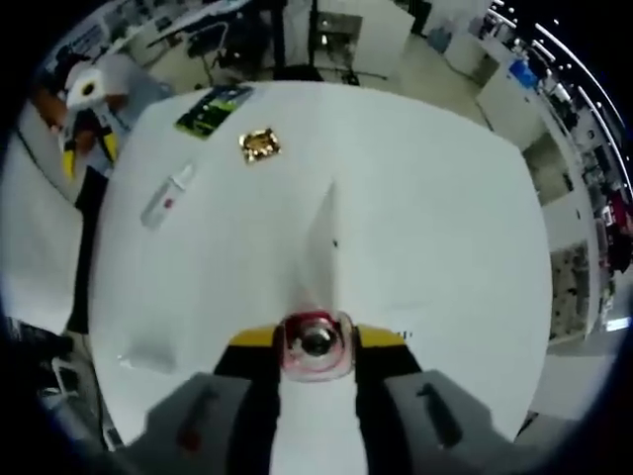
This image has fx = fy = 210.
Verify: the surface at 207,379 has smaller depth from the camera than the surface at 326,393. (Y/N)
Y
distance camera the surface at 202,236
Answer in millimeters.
264 mm
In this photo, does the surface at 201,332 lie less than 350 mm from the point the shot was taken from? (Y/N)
Y
